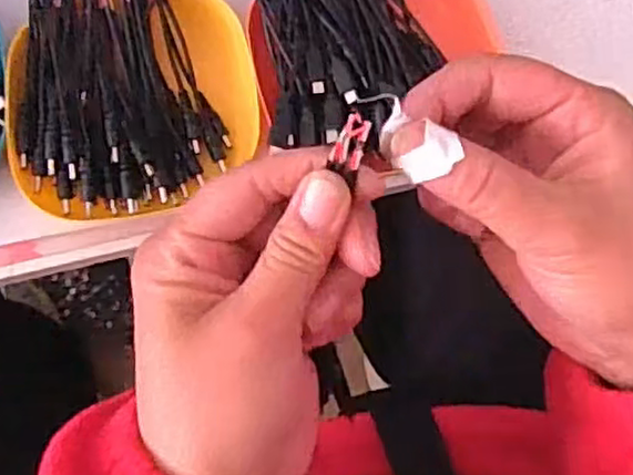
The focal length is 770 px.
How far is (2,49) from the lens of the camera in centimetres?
41.8

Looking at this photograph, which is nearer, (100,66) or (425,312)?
(100,66)

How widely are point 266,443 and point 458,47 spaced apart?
274 millimetres

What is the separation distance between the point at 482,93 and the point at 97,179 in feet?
0.760

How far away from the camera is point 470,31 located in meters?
0.439

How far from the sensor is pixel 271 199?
9.92 inches

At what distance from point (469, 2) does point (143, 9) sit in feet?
0.626

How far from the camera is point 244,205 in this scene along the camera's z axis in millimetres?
250

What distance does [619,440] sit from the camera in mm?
279

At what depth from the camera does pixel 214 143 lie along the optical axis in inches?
16.80

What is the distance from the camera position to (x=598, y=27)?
0.468 metres

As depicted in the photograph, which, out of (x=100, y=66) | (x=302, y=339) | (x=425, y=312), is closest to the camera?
(x=302, y=339)

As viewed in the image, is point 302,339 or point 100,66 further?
point 100,66

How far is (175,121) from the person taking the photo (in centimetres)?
42.4

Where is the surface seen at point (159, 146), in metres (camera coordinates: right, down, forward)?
(-0.088, -0.051, 0.416)

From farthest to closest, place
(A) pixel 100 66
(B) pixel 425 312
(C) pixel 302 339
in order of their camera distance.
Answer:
(B) pixel 425 312
(A) pixel 100 66
(C) pixel 302 339

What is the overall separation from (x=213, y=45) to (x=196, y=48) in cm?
1.1

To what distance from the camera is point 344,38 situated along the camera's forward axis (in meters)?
0.412

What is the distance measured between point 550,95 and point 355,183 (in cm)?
7.2

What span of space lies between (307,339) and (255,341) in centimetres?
3.1

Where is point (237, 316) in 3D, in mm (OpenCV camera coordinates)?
(-25, 23, 238)

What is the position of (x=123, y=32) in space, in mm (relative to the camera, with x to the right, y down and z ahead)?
(-112, -119, 425)
